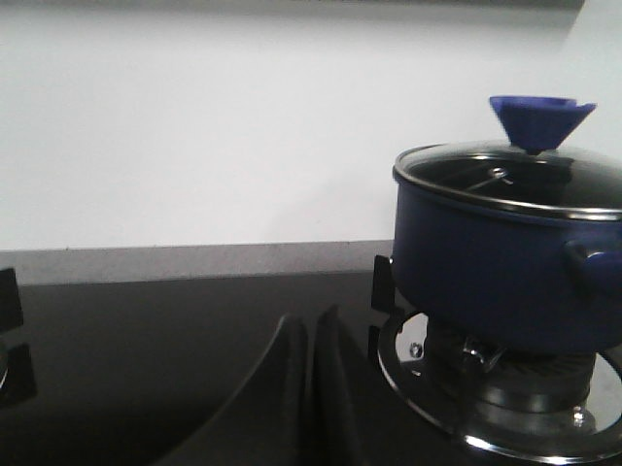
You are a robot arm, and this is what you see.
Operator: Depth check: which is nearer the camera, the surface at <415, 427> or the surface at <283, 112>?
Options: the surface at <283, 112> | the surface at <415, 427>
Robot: the surface at <415, 427>
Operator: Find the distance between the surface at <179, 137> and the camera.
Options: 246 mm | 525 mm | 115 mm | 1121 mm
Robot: 525 mm
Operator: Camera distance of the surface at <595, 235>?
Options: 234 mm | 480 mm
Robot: 234 mm
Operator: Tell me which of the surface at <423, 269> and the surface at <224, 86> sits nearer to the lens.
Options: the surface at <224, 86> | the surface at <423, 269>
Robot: the surface at <423, 269>
